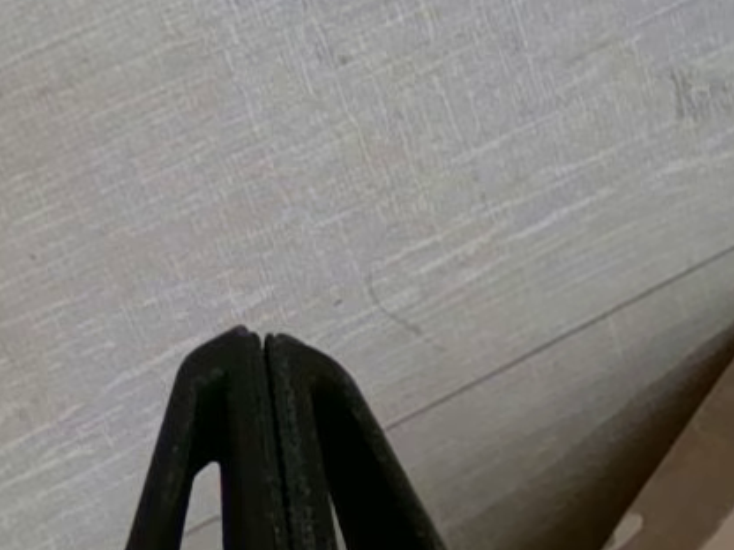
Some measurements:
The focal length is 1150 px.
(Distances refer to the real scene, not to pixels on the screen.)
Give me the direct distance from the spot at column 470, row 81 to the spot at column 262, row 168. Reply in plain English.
Best guess: 3 inches.
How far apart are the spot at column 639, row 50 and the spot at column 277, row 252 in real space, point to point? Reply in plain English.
About 6 inches.
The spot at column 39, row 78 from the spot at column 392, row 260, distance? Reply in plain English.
Somewhere around 6 inches.
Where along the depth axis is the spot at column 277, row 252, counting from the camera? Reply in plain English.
Maybe 16 inches.
